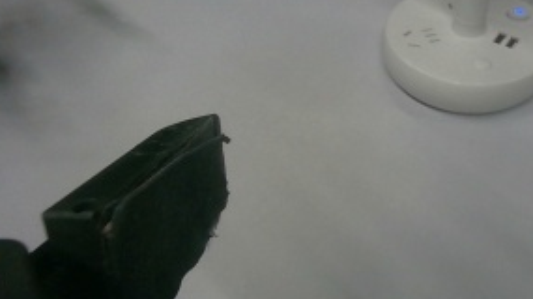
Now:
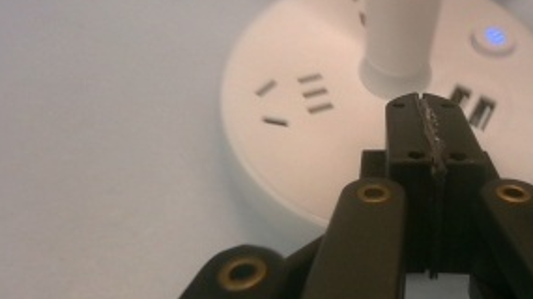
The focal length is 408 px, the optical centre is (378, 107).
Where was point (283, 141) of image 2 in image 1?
[419, 52]
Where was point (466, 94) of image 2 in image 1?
[504, 36]
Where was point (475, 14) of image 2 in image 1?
[509, 3]
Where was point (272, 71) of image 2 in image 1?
[408, 27]
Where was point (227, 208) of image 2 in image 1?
[385, 92]
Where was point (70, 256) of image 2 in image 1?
[317, 108]
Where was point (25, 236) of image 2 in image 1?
[295, 100]
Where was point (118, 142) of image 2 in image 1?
[326, 67]
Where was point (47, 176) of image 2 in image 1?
[297, 79]
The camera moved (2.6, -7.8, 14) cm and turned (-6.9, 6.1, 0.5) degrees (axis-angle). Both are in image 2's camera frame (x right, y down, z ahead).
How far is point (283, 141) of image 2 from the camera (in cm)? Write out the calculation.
Match in image 1: (419, 52)
Lens distortion: small
Without the rotation = (419, 52) rotated by (6.9, -6.1, -0.5) degrees = (375, 1)
Disparity in y = 1 - 141 = -140 px
Pixels from centre = 1 - 107 = -106 px
Depth = (focal length * move down - pixels from centre * move ahead) / disparity = (408 * (-7.8) - (-106) * 14) / (-140) = (-3182.4 - (-1484)) / (-140) = -1698.4 / (-140) = 12.1 cm
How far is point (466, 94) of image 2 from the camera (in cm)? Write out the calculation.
Match in image 1: (504, 36)
Lens distortion: small
Without the rotation = (504, 36) rotated by (6.9, -6.1, -0.5) degrees = (460, -14)
Disparity in y = -14 - 94 = -108 px
Pixels from centre = -14 - 107 = -121 px
Depth = (focal length * move down - pixels from centre * move ahead) / disparity = (408 * (-7.8) - (-121) * 14) / (-108) = (-3182.4 - (-1694)) / (-108) = -1488.4 / (-108) = 13.8 cm
